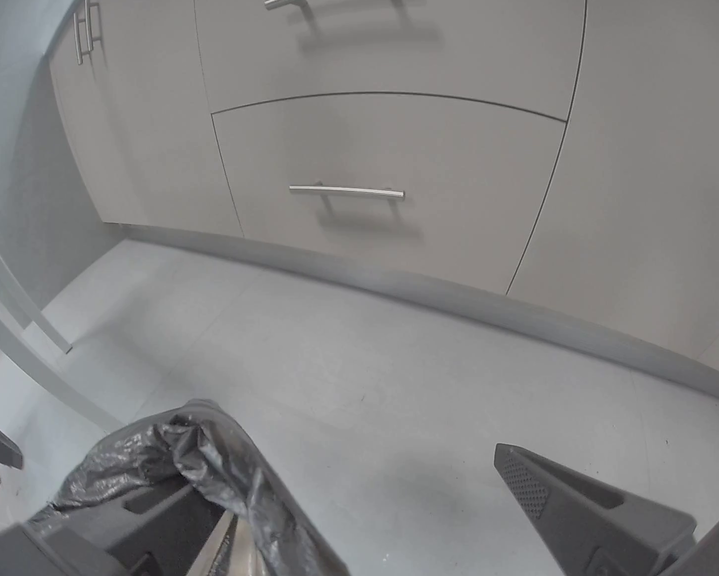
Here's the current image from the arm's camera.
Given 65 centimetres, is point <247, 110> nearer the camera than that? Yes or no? Yes.
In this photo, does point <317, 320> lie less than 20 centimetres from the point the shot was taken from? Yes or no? No.
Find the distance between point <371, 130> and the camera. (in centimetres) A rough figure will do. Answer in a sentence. From the viewpoint of this photo, point <371, 130> is 27 centimetres away.
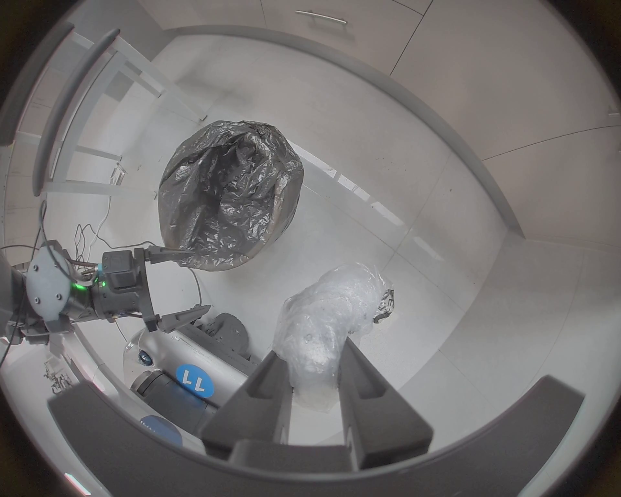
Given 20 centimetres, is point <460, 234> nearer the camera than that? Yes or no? No.
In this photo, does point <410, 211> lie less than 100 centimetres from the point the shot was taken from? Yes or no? Yes.
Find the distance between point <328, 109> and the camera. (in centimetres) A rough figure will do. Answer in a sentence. From the viewpoint of this photo, point <328, 109> is 42 centimetres away.
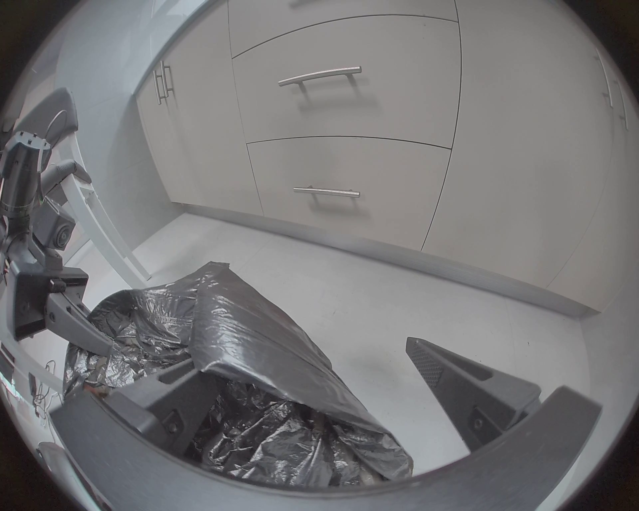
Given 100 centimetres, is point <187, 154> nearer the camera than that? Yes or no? Yes.
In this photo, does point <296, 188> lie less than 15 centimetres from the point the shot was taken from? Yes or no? No.
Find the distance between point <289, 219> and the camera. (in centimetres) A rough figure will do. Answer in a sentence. From the viewpoint of this photo, point <289, 219> is 47 centimetres away.
